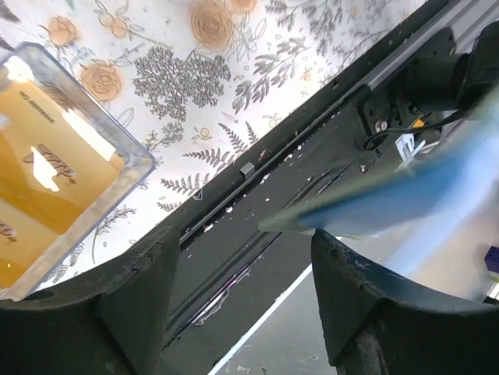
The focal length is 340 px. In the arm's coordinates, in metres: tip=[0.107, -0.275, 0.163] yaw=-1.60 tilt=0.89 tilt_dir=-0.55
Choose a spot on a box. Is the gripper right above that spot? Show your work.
Box: at (31, 163)
Spot straight below the gripper: (148, 192)
Offset right in the picture ≈ -0.080 m
Offset up in the picture ≈ 0.028 m
Picture right, in the arm's axes = (cos(yaw), sin(yaw)) = (cos(-1.60), sin(-1.60)) = (-0.029, -1.000)
Picture up, in the arm's axes = (-sin(yaw), cos(yaw)) = (1.000, -0.029)
Move = offset right * picture right + offset up * picture up = -0.080 * (-0.029, -1.000) + 0.028 * (1.000, -0.029) = (0.030, 0.079) m
New position = tip + move = (0.107, -0.275) + (0.030, 0.079) = (0.137, -0.196) m
Length of the move = sqrt(0.030^2 + 0.079^2) = 0.085 m
Lined up (within 0.02 m)? 0.085 >= 0.02, so no
